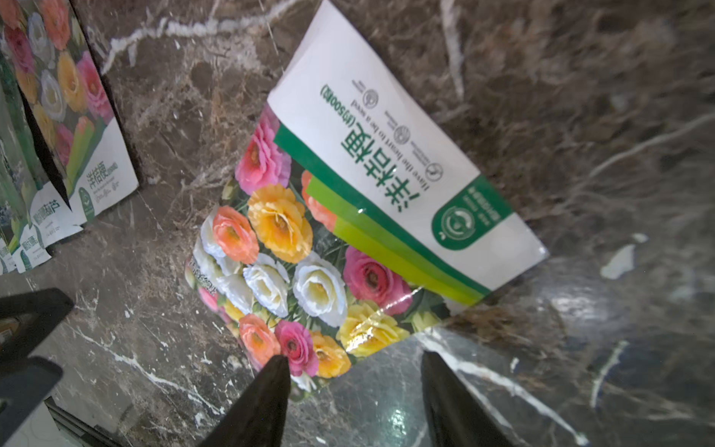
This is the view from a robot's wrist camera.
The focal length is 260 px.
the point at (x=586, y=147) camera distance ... 7.5 centimeters
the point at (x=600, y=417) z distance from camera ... 9.3 centimeters
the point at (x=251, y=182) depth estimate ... 12.6 centimeters
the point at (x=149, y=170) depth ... 16.7 centimeters
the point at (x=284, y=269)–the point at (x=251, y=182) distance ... 4.7 centimeters
